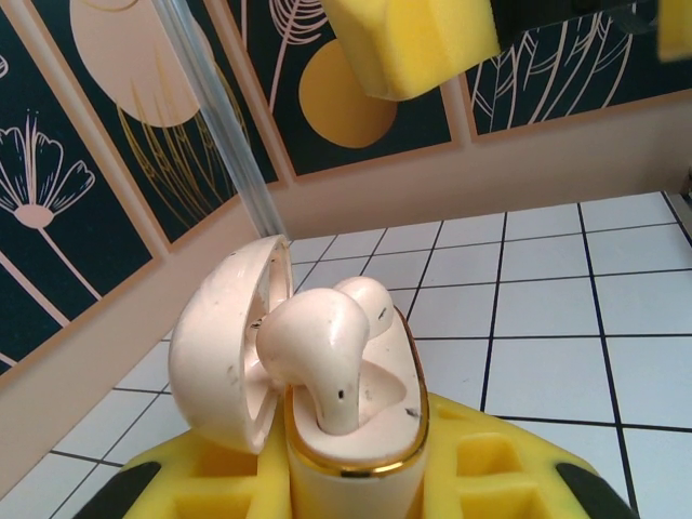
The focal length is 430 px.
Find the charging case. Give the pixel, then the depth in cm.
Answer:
(381, 403), 6.7 cm

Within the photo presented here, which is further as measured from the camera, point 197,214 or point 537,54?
point 197,214

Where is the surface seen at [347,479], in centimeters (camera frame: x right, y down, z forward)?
(0.0, 2.8, 5.5)

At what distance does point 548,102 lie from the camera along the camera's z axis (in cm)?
62.3

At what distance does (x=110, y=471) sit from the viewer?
0.450 meters

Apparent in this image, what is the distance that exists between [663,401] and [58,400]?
2.097 feet

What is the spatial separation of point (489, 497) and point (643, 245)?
1.764ft

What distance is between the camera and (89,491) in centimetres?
43.7

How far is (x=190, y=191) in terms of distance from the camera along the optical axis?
758mm

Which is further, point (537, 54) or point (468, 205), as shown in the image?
point (468, 205)

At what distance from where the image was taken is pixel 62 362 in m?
0.539

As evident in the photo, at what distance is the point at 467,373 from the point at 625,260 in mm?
235

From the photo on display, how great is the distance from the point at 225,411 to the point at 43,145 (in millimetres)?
635

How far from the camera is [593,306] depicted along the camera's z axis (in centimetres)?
43.1

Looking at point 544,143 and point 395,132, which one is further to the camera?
point 395,132

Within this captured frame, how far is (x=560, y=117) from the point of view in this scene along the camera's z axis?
2.058 ft

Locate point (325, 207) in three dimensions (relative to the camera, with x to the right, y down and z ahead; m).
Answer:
(-0.036, -0.110, 0.858)

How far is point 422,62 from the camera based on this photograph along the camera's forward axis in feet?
0.253

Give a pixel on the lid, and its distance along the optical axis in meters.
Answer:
(217, 358), 0.060 meters
